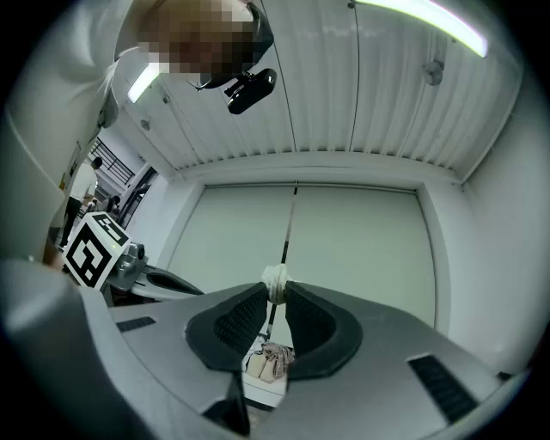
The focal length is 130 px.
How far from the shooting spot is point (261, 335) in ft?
3.347

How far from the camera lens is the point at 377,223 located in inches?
52.23

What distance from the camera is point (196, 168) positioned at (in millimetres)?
2279

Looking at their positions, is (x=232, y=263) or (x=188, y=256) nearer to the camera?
(x=232, y=263)

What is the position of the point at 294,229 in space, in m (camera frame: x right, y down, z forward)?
(0.209, 0.128, 1.524)

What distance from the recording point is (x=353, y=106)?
1.038 metres

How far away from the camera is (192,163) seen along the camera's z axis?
90.39 inches

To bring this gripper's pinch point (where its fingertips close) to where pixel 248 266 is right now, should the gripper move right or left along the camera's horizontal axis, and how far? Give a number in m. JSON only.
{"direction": "left", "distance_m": 0.310}

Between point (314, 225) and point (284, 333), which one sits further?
point (314, 225)

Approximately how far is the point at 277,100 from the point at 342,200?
1452 millimetres

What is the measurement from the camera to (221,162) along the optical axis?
2.097 metres

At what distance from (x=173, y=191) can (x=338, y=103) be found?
316.0 centimetres

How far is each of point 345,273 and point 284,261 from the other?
653 mm

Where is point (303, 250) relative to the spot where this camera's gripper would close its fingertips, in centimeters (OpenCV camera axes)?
(30.1, 29.8, 126.8)

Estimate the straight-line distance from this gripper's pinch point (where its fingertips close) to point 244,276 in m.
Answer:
1.434

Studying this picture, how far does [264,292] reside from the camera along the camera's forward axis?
10.1cm

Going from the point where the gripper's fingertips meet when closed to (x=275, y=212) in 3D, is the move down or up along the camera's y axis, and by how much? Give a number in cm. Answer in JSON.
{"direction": "up", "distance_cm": 12.6}

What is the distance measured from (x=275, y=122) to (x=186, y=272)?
92.10 inches

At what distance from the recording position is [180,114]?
1.368 m

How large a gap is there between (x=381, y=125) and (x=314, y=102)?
84.6 cm

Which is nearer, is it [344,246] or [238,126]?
[344,246]

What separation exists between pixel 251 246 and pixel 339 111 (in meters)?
1.894

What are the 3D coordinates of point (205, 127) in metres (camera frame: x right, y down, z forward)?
(-1.065, -1.363, 1.579)

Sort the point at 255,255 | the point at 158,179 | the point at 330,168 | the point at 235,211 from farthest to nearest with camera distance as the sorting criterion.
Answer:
1. the point at 158,179
2. the point at 235,211
3. the point at 330,168
4. the point at 255,255

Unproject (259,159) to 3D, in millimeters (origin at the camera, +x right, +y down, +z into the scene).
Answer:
(-256, -900, 1879)

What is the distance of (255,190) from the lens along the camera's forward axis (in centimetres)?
197.0

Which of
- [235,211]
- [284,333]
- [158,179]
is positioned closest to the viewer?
[284,333]
